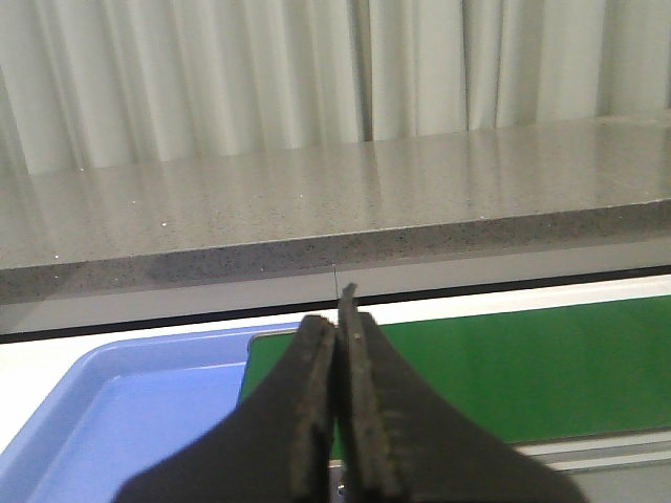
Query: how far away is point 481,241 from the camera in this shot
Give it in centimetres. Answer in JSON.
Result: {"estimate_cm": 60.5}
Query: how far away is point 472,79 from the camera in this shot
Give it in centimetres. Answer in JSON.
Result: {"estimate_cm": 118.4}
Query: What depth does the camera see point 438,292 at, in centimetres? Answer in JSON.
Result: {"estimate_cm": 62.6}
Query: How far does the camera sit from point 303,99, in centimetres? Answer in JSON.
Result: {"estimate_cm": 116.6}
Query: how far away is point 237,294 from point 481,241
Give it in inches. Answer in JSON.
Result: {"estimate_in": 11.7}
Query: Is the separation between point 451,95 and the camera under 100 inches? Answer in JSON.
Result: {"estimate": true}
